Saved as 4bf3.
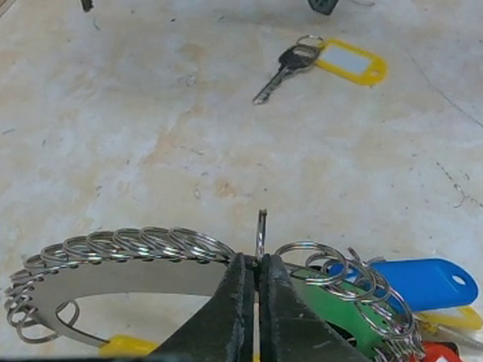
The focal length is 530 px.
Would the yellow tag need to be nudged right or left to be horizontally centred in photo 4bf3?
left
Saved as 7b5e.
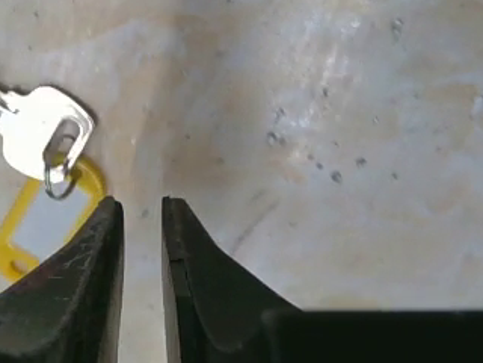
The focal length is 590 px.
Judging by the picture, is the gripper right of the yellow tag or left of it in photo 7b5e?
right
